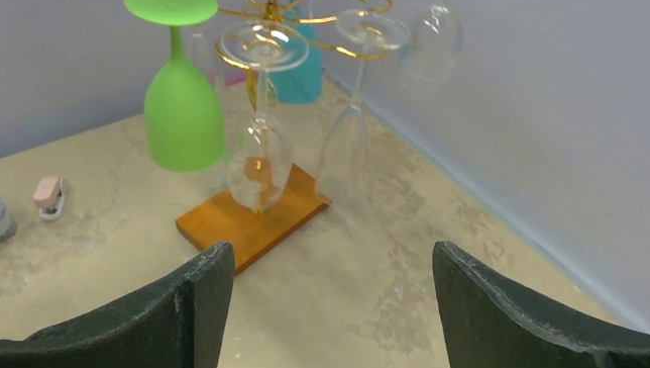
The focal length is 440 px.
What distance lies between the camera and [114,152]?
2.407ft

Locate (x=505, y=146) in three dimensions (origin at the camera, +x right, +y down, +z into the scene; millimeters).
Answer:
(292, -61, 704)

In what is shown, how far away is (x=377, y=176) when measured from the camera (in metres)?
0.77

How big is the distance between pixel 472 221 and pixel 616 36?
1.085ft

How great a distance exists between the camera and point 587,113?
0.58 meters

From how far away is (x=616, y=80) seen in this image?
0.54m

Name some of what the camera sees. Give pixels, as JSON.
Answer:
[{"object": "rack", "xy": [273, 13]}]

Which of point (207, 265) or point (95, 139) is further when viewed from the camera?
point (95, 139)

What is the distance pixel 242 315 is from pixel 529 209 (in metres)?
0.49

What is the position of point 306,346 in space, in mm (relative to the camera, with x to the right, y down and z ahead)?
(-23, 205, 545)

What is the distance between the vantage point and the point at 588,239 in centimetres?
65.0

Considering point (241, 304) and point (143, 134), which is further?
point (143, 134)

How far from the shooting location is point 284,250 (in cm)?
64.1

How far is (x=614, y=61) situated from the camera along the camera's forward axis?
1.753ft

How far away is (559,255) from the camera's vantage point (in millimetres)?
691

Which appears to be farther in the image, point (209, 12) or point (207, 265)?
point (209, 12)

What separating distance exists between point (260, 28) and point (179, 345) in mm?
307

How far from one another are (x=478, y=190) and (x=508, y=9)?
0.983ft
